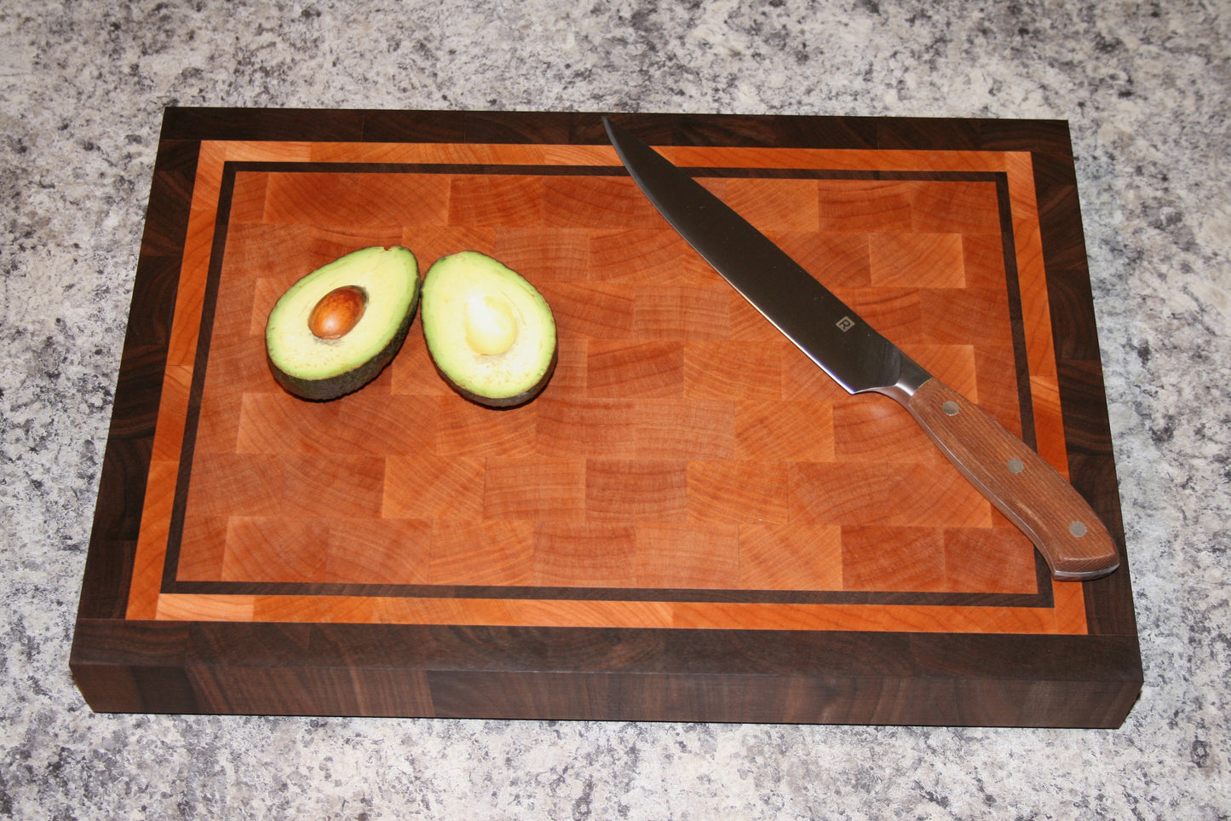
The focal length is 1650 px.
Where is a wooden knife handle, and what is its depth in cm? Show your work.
Location: (1017, 483)
Edge pixels: (918, 387), (1108, 572)
Span in pixels = √((1108 - 918)² + (572 - 387)²) = 265 px
Actual span ≈ 11.5 cm
Distance = focal length · actual span / span in pixels = 1650 · 11.5 / 265 = 71.6 cm
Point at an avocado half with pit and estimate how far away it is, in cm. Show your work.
Location: (342, 322)
Edge pixels: (278, 382), (414, 256)
Span in pixels = √((414 - 278)² + (382 - 256)²) = 185 px
Actual span ≈ 8.1 cm
Distance = focal length · actual span / span in pixels = 1650 · 8.1 / 185 = 72.2 cm
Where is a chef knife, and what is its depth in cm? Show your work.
Location: (877, 365)
Edge pixels: (603, 121), (1113, 569)
Span in pixels = √((1113 - 603)² + (569 - 121)²) = 679 px
Actual span ≈ 30.5 cm
Distance = focal length · actual span / span in pixels = 1650 · 30.5 / 679 = 74.1 cm
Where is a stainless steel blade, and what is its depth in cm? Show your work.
Location: (771, 278)
Edge pixels: (603, 122), (906, 396)
Span in pixels = √((906 - 603)² + (396 - 122)²) = 409 px
Actual span ≈ 18.8 cm
Distance = focal length · actual span / span in pixels = 1650 · 18.8 / 409 = 75.8 cm
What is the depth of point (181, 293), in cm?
76.8
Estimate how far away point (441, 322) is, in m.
0.72
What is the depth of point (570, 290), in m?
0.76
